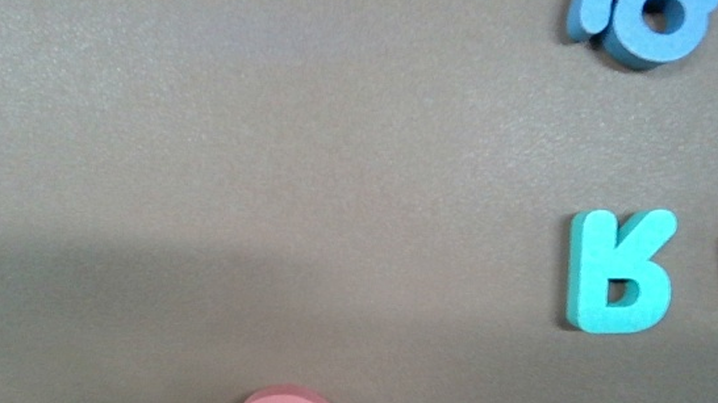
Based on the photo, is the teal letter at [608, 252] narrow enough to grip with fingers that open to 1 cm?
a: Yes
b: No
b: No
Horizontal centring check: should the teal letter at [608, 252] move left or right, with the camera held still?
a: left
b: right
a: left
